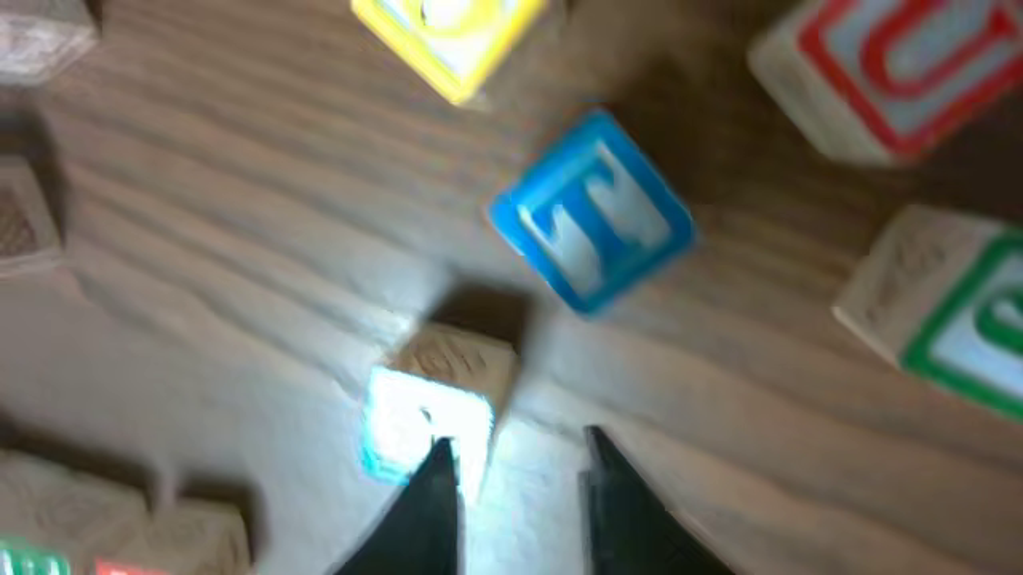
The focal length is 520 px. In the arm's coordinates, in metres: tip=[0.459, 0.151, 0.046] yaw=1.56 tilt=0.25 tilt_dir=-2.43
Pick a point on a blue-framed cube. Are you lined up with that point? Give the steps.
Blue-framed cube: at (427, 419)
Spot straight below the gripper: (538, 364)
Offset right in the picture ≈ -0.022 m
Offset up in the picture ≈ -0.002 m
Picture right, in the arm's axes = (cos(yaw), sin(yaw)) = (cos(1.56), sin(1.56)) = (0.011, 1.000)
Picture up, in the arm's axes = (-sin(yaw), cos(yaw)) = (-1.000, 0.011)
Move = offset right * picture right + offset up * picture up = -0.022 * (0.011, 1.000) + (-0.002) * (-1.000, 0.011) = (0.002, -0.022) m
Target = tip + move = (0.459, 0.151) + (0.002, -0.022) = (0.461, 0.129) m
Length of the move = sqrt(0.002^2 + (-0.022)^2) = 0.022 m
Lined up (within 0.02 m)? 0.022 >= 0.02, so no
